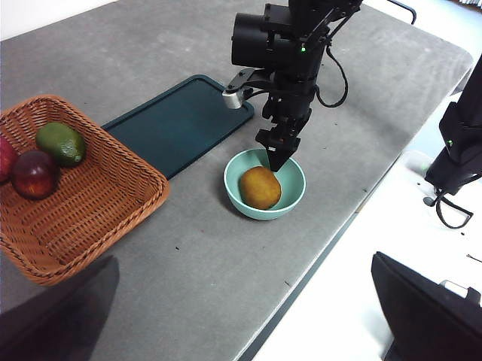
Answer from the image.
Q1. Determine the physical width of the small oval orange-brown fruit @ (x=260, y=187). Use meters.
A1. 0.063

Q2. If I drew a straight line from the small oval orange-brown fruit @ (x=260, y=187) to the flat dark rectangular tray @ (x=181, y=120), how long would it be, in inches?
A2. 8.8

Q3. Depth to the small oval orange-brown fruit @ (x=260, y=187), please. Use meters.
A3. 0.502

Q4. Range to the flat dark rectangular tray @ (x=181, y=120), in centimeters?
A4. 62.8

